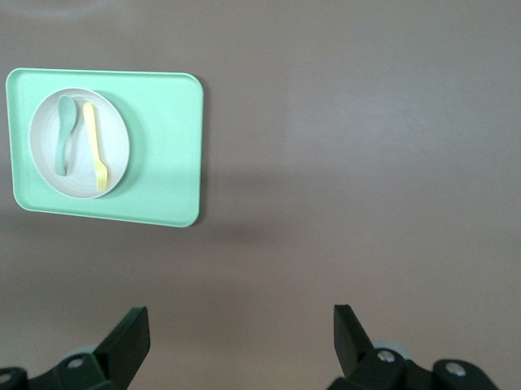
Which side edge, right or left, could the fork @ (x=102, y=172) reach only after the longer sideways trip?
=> right
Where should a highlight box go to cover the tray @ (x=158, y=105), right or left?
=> left
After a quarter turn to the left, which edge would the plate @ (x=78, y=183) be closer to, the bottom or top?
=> bottom
